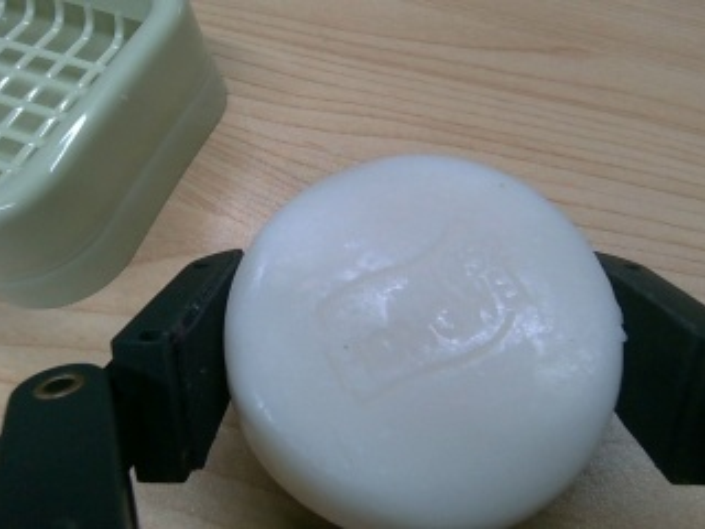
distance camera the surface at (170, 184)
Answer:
5.0 inches
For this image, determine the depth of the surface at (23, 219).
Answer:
3.7 inches
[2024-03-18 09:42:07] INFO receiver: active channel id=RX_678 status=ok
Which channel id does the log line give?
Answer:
The channel id in the log line is RX_678.
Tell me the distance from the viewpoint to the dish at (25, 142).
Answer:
4.7 inches
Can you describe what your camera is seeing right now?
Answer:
A round, white, bar-of-soap-like object with a faint embossed outline sits between my two black gripper fingers, with part of a pale green plastic container with a grid insert at the upper left.
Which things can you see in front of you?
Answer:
I can see a round white object that looks like soap, a pale green container with a grid, and my black gripper fingers.
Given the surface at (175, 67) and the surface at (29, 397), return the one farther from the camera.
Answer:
The surface at (175, 67)
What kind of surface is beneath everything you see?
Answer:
A light wood-grain surface.
